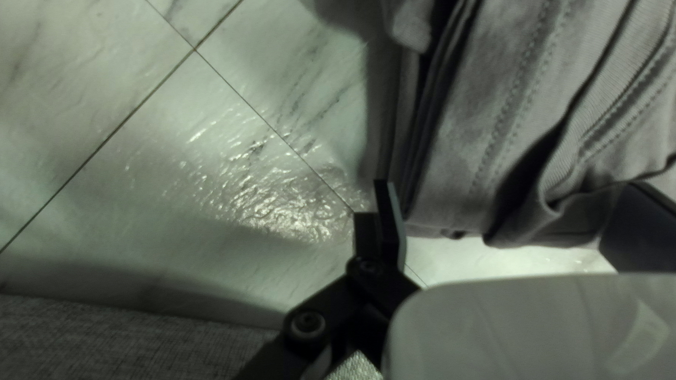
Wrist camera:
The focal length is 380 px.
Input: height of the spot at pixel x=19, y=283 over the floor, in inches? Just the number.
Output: 0.0
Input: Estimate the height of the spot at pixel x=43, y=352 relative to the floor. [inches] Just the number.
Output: 1.6
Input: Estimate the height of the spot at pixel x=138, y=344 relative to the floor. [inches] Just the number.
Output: 1.4
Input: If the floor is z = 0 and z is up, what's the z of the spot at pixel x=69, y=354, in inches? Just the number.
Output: 1.6
